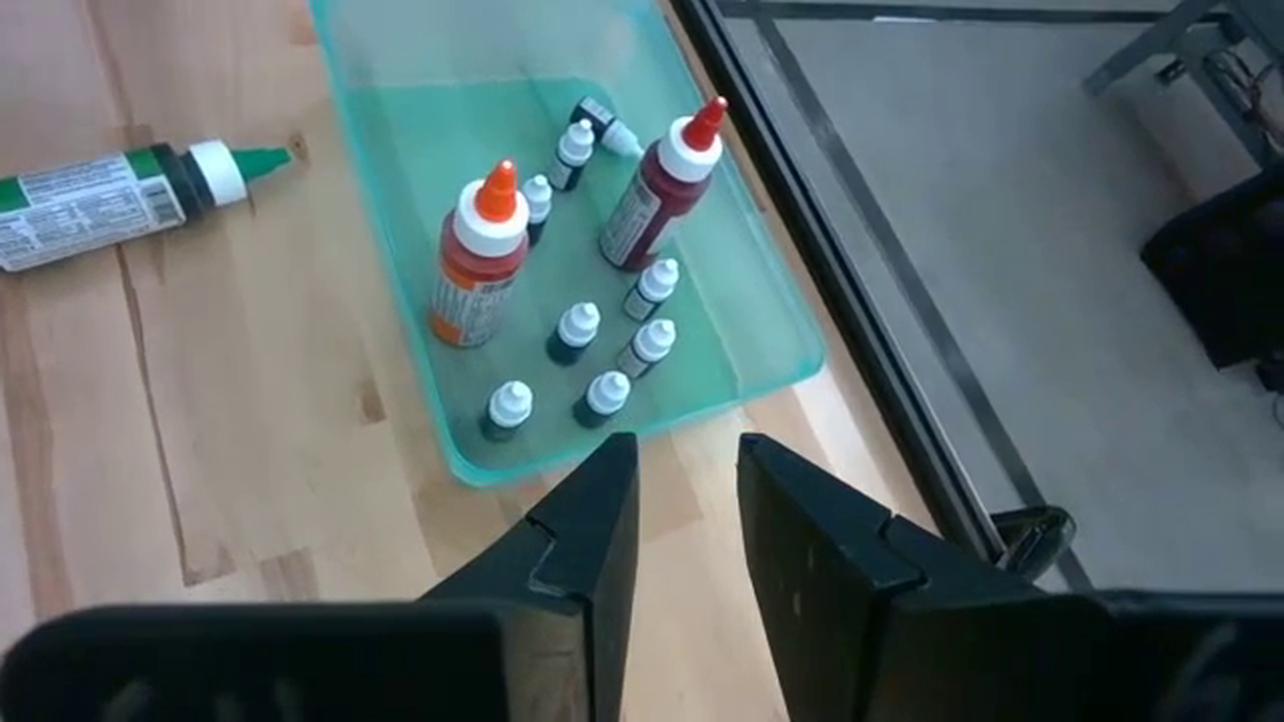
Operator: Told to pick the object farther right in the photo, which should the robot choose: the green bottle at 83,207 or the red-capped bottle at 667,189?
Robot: The red-capped bottle
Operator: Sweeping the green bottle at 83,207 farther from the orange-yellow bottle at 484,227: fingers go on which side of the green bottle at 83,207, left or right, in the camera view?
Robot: Right
